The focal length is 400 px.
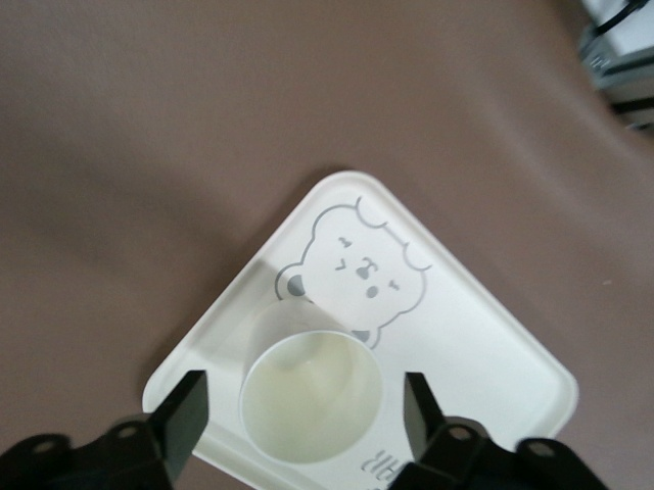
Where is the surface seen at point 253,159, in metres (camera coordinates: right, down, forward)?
(-0.049, -0.057, 0.252)

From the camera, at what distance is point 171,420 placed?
11.9 centimetres

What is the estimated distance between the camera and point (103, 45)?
221 mm

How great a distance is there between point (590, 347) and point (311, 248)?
277 millimetres

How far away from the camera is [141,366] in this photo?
258 mm

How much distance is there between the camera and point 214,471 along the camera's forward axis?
28.4 cm

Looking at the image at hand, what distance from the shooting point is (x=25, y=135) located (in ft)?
0.719

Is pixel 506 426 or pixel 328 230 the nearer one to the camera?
pixel 328 230

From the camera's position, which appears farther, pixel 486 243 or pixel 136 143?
pixel 486 243

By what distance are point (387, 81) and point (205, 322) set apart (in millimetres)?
200

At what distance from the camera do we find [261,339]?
0.708 ft

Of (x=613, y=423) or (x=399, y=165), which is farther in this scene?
(x=613, y=423)

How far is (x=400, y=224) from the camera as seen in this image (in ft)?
0.922

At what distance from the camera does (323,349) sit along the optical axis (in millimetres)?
283

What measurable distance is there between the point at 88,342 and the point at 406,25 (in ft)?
0.953

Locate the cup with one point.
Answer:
[310,395]

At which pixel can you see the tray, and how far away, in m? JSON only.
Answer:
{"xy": [479, 348], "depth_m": 0.319}

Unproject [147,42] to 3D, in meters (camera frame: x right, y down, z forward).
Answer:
(-0.105, -0.119, 0.226)

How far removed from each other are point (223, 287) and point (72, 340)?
9.7cm
